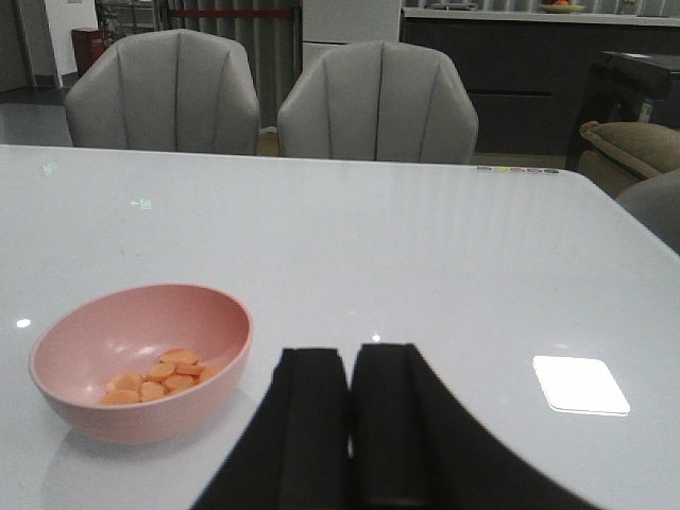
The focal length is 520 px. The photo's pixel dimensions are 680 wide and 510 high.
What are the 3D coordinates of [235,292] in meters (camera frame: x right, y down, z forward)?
(-0.097, 0.048, 0.501)

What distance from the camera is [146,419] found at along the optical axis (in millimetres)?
290

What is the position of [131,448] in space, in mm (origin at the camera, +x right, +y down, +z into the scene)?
(-128, 128, 329)

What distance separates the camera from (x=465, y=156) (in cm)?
120.2

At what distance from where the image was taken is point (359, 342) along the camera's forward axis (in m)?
0.434

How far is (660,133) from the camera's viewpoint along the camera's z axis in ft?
4.529

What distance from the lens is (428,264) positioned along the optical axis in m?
0.566

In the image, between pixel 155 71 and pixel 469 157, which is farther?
pixel 155 71

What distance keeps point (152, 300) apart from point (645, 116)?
5.523 feet

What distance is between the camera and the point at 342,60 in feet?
4.221

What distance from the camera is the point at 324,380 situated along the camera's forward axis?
0.340 ft

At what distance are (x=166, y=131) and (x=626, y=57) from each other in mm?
1541

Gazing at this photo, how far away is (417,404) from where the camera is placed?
0.095 metres

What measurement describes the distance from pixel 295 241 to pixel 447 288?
0.186 metres

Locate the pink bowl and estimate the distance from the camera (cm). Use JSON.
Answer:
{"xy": [145, 373], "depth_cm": 38.1}

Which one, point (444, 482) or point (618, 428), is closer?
point (444, 482)

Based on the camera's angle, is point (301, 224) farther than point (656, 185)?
No

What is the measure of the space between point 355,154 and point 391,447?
126.8cm
